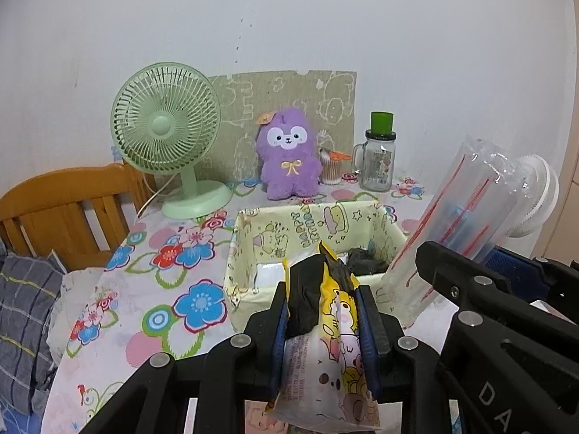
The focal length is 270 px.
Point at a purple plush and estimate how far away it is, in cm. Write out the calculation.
Location: (285, 147)
Opposite edges: (260, 158), (315, 150)
Size in the image = √((315 - 260)² + (158 - 150)²) = 56 px
Actual size ≈ 12.5 cm
Depth = focal length × actual size / size in the image = 270 × 12.5 / 56 = 60.3 cm
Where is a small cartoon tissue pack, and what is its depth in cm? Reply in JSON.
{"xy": [324, 394], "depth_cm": 6.5}
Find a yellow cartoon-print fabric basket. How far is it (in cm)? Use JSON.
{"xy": [268, 233], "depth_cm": 36.3}
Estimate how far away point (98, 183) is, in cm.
56.5
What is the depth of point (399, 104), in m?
0.680
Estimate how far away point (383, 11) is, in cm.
53.4
